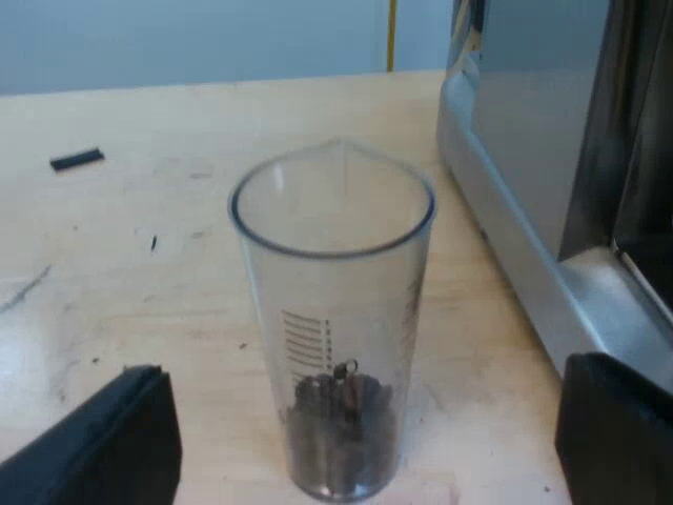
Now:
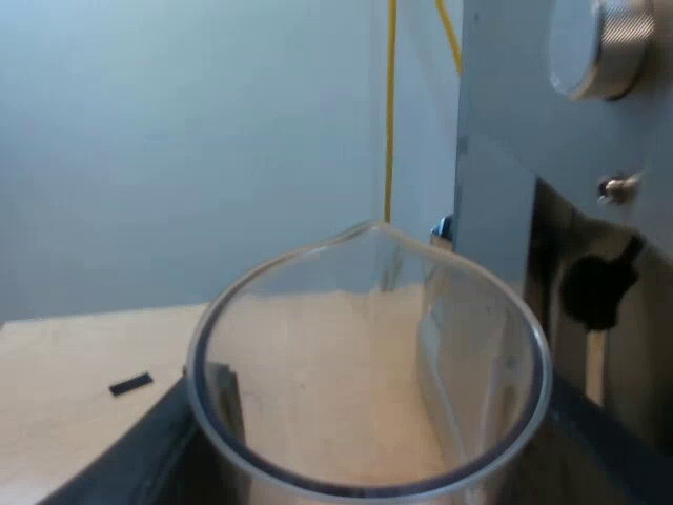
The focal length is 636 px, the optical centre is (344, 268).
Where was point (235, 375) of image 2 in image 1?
moved
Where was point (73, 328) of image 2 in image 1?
[11, 104]
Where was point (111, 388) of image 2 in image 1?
[53, 163]
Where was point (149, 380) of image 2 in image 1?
[100, 156]
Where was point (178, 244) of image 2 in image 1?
[151, 54]
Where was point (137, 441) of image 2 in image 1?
on the gripper
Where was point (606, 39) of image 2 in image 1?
out of view
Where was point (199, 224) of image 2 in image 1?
[175, 29]
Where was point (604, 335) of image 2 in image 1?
out of view
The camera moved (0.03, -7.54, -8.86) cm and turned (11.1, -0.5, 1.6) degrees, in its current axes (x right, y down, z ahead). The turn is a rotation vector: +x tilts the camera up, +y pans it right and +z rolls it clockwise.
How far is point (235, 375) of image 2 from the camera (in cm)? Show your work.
In image 1: it moved, so can't triangulate
Depth by eye: about 10.7 cm
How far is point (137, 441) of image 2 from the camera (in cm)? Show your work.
In image 1: it moves with the camera, so can't triangulate
Depth by eye: about 8.9 cm
